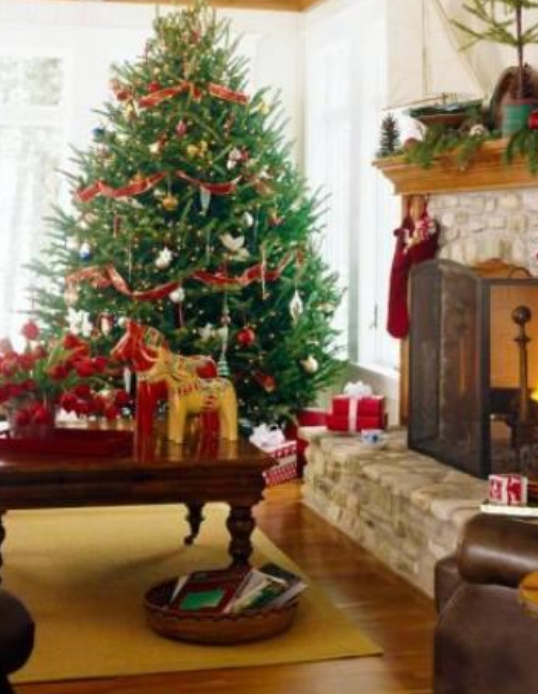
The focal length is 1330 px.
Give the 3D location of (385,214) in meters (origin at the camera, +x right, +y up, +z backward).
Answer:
(0.66, 0.75, -7.53)

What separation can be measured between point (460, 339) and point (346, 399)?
1.21 m

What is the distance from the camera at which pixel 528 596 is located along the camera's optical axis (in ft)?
9.16

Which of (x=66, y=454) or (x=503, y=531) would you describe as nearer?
(x=503, y=531)

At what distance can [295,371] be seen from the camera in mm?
6892

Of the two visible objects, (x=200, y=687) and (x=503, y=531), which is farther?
(x=200, y=687)

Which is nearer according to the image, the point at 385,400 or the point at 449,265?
the point at 449,265

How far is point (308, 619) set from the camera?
4.61m

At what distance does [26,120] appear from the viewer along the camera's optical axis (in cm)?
858

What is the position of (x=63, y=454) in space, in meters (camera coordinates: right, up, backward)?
(-0.70, -0.37, -4.58)

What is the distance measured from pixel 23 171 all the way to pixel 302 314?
2653 millimetres

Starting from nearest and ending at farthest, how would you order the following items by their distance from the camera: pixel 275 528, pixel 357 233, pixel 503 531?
pixel 503 531
pixel 275 528
pixel 357 233

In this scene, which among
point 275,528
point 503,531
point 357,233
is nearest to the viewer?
point 503,531

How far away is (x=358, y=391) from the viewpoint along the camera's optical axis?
22.6ft

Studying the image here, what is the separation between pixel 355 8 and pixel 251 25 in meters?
1.19

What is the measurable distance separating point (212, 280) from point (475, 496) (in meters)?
2.21

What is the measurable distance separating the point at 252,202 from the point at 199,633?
3.01 m

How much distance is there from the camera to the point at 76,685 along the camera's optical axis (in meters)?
3.95

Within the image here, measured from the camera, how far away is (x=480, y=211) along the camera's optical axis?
571 centimetres

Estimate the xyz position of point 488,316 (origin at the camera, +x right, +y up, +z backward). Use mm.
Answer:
(849, 119, -5133)

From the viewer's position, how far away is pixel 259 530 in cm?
602

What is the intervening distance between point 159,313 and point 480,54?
2.09 meters

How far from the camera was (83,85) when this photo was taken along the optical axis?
27.8 feet
